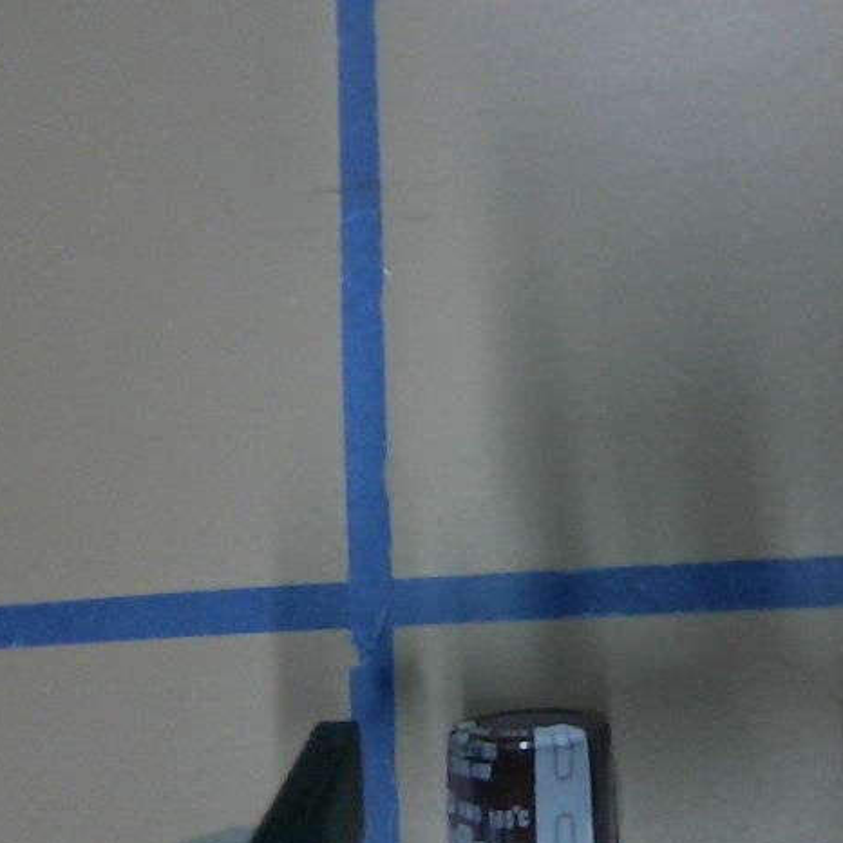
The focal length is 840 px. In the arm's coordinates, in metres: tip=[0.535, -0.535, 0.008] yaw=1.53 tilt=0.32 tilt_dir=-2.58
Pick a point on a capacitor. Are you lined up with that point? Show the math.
Capacitor: pixel (529, 769)
Spot straight below the gripper: (608, 737)
Offset right in the image ≈ -0.010 m
Offset up in the image ≈ -0.001 m
Image right, in the arm's axes = (cos(yaw), sin(yaw)) = (cos(1.53), sin(1.53)) = (0.041, 0.999)
Image up, in the arm's axes = (-sin(yaw), cos(yaw)) = (-0.999, 0.041)
Move = offset right × image right + offset up × image up = -0.010 × (0.041, 0.999) + (-0.001) × (-0.999, 0.041) = (0.001, -0.010) m
New position = tip + move = (0.535, -0.535) + (0.001, -0.010) = (0.536, -0.545) m
Distance to move = √(0.001² + (-0.010)²) = 0.010 m
Lined up (within 0.02 m)? 0.010 < 0.02, so yes
